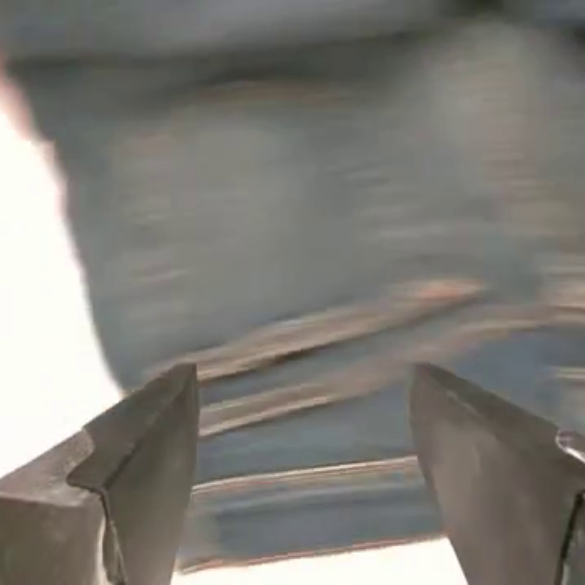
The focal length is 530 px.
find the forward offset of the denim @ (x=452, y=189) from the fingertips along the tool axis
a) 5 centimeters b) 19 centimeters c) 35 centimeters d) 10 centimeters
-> b
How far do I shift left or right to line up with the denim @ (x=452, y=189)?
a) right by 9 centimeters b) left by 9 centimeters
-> a
